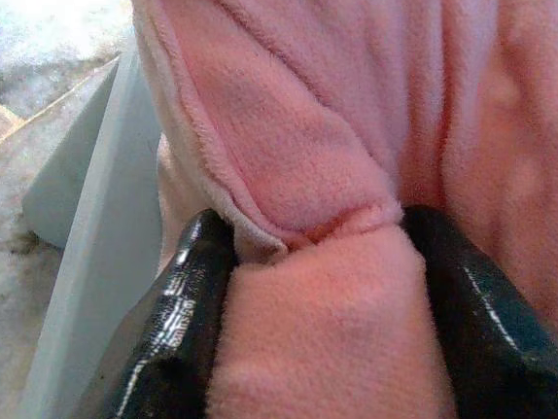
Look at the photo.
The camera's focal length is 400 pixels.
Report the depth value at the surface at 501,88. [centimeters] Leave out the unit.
8

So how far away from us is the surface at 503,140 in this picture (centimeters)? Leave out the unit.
8

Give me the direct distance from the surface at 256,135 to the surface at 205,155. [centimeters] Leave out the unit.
1

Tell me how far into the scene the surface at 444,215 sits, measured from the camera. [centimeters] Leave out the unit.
8

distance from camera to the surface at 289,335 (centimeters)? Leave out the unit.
6

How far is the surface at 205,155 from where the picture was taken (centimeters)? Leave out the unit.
7

